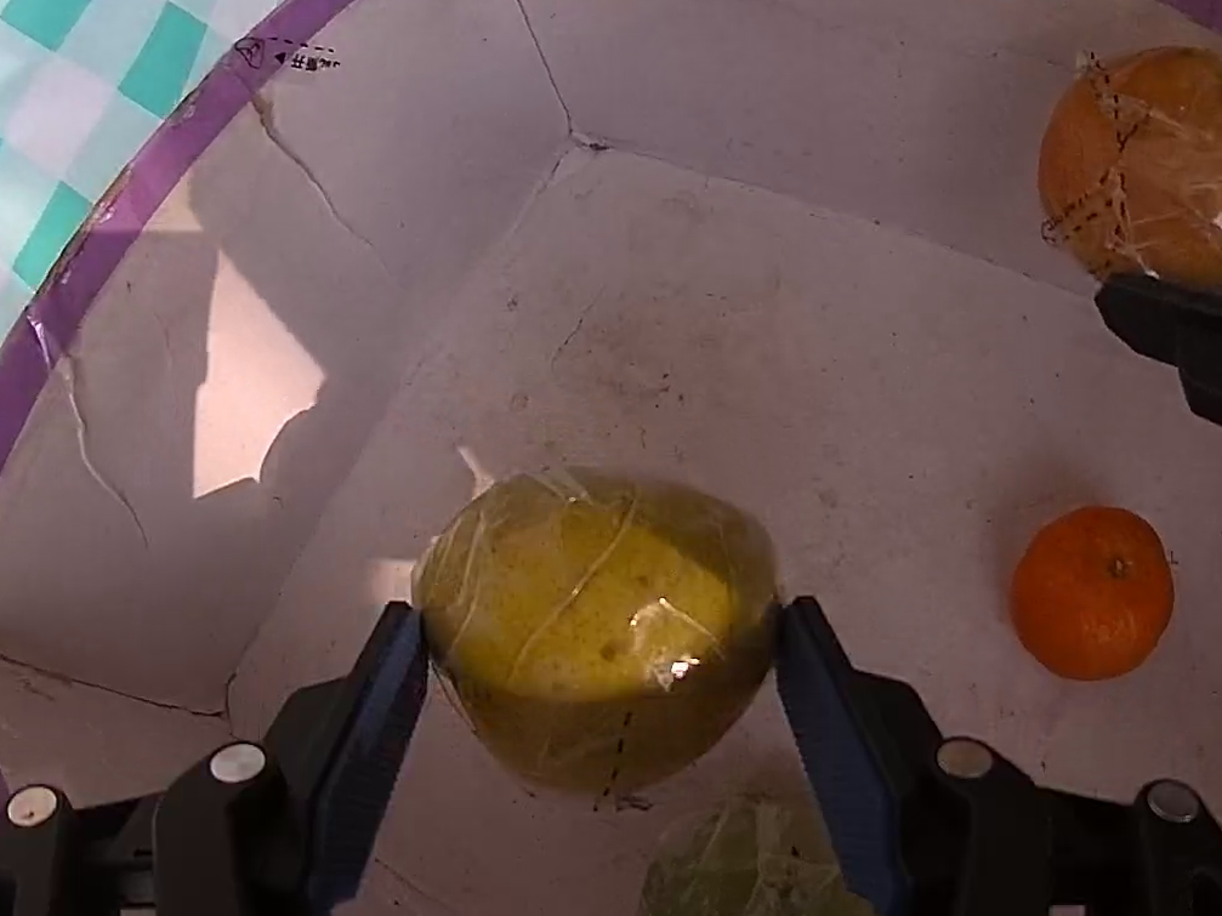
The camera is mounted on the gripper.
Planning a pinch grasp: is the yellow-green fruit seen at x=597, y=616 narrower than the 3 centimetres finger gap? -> No.
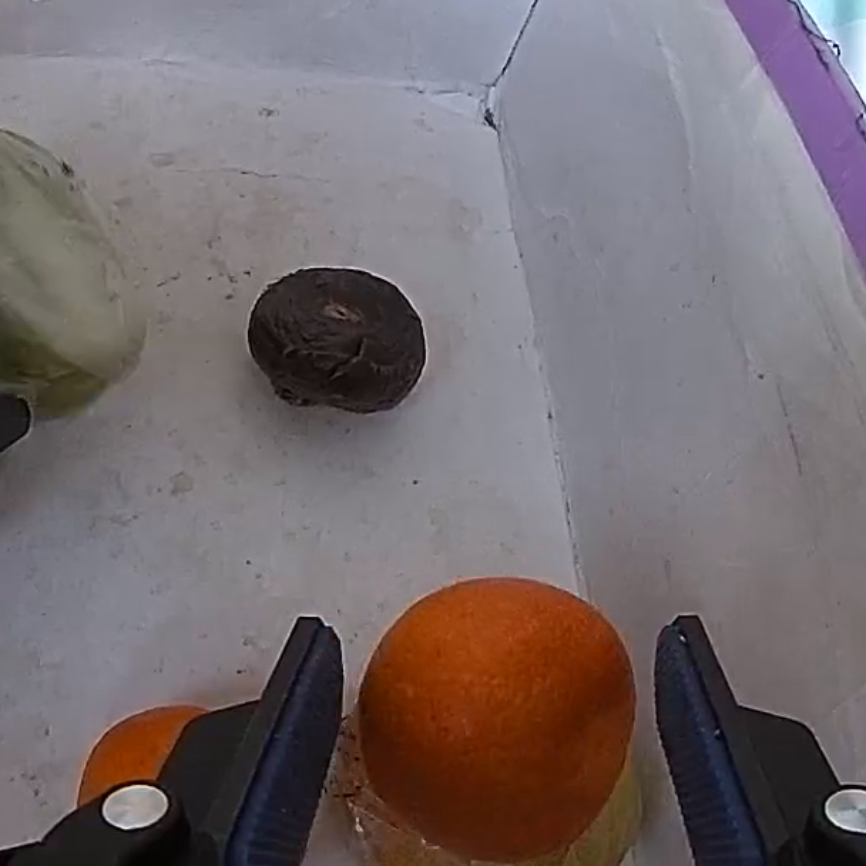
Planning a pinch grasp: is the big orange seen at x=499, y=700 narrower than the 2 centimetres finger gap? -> No.
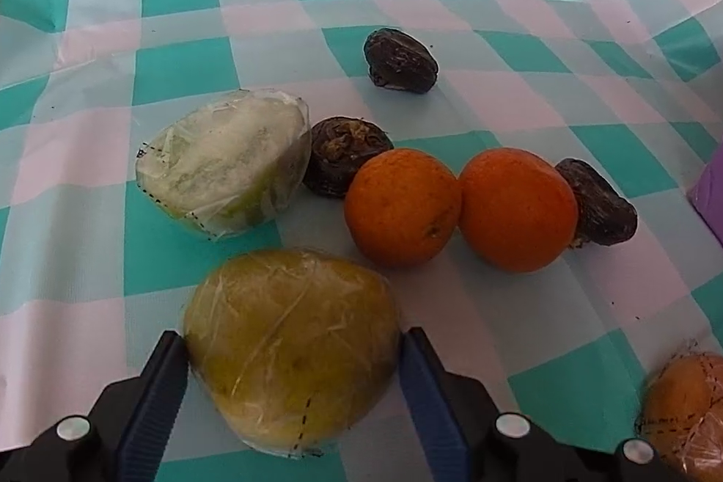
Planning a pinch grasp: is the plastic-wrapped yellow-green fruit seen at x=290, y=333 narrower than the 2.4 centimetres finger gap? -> No.
